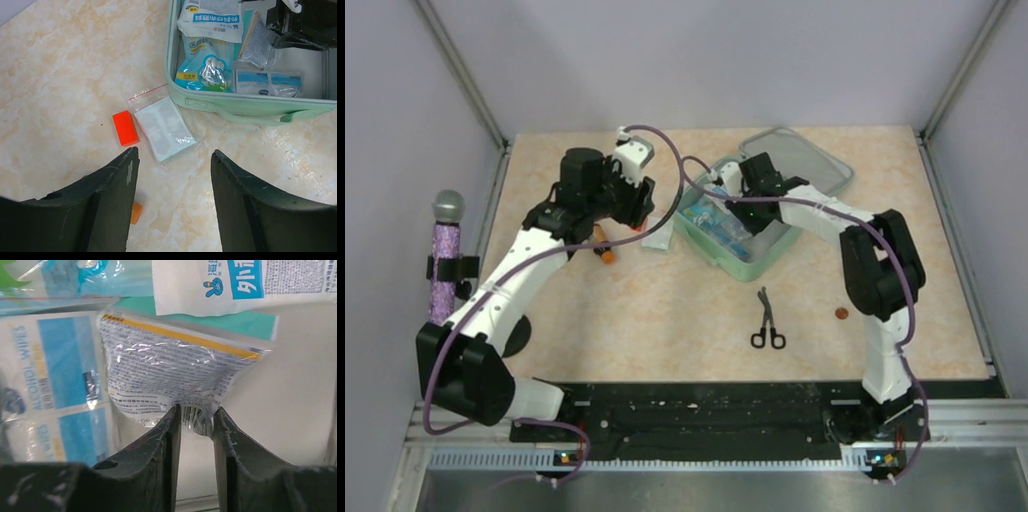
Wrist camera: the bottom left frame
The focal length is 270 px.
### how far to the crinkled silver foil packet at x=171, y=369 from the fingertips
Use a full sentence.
The gap between the jaw tips and the crinkled silver foil packet at x=171, y=369 is about 0.034 m.

